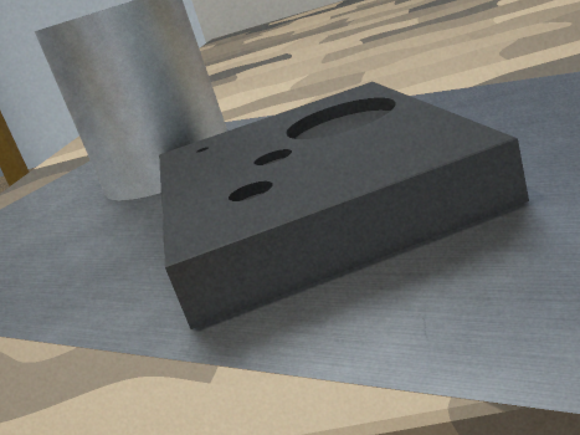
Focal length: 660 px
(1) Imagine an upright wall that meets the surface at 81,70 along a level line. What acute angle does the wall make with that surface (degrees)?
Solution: 0
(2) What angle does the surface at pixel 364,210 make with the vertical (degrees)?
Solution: 0
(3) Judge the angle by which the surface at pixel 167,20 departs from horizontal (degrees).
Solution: 90
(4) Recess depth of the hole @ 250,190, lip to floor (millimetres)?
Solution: 5
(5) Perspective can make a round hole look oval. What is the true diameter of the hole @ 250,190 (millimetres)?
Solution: 18
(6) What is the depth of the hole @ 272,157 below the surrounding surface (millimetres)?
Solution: 4
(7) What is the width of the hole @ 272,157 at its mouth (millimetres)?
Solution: 17
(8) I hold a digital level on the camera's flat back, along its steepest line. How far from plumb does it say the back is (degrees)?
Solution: 21
